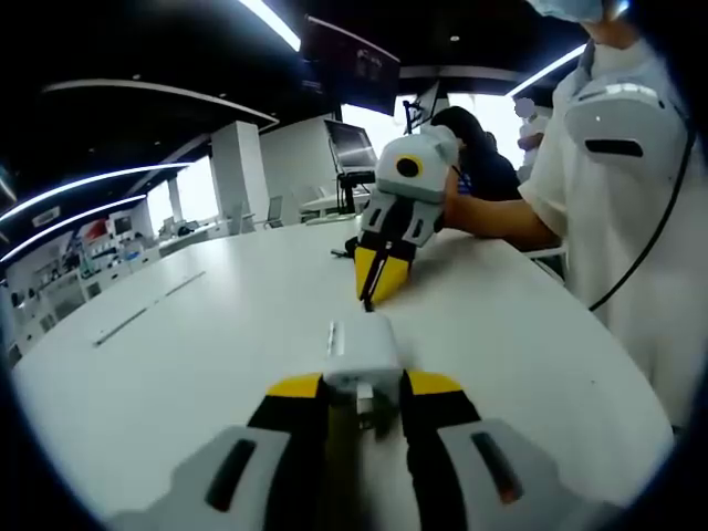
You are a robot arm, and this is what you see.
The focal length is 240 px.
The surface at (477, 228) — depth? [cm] Around 33.5 cm.
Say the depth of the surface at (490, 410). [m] Approximately 0.087 m.
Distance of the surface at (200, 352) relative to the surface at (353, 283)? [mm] I get 179 mm.
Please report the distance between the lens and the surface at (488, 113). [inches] 134.1 in.
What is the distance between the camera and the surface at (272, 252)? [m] About 0.475 m.
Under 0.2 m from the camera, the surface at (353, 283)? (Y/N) N.
